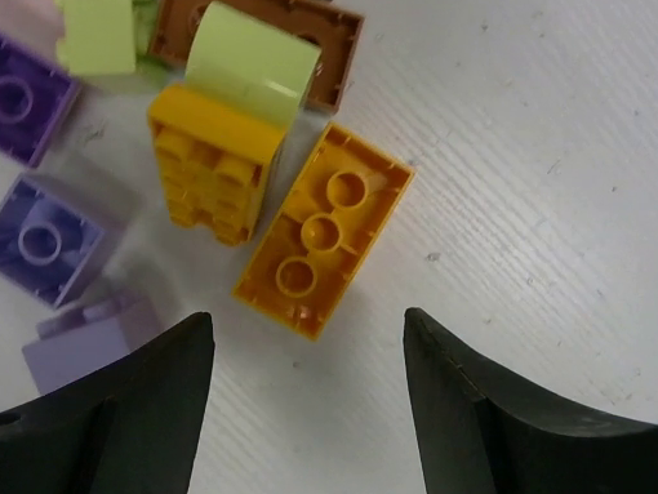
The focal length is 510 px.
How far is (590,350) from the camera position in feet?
0.640

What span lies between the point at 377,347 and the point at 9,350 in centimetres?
13.5

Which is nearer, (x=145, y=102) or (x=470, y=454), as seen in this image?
(x=470, y=454)

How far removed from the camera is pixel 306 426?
0.632 ft

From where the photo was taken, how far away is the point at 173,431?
4.24 inches

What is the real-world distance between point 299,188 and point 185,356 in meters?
0.073

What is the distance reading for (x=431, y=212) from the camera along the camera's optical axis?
186 mm

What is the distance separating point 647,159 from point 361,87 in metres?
0.109

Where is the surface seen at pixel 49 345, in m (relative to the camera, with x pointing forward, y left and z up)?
(0.153, 0.085, -0.030)

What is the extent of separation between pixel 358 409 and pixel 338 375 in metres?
0.015

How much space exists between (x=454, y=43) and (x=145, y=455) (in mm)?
160

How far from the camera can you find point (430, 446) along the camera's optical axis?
0.365 ft

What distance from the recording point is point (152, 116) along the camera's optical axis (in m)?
0.121

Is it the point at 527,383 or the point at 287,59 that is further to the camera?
the point at 287,59

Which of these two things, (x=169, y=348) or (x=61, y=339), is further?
(x=61, y=339)

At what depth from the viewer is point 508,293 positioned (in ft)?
0.626

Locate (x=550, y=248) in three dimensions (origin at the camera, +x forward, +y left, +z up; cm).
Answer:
(19.0, -8.2, -0.1)

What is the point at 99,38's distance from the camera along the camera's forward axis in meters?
0.143

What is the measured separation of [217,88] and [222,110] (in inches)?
0.42

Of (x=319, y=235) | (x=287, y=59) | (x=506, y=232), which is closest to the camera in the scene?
(x=287, y=59)

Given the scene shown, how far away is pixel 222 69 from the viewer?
135 millimetres

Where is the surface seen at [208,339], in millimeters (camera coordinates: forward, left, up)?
(141, 33, -26)

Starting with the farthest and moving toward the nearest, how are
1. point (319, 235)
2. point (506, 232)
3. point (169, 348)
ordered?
point (506, 232) > point (319, 235) > point (169, 348)
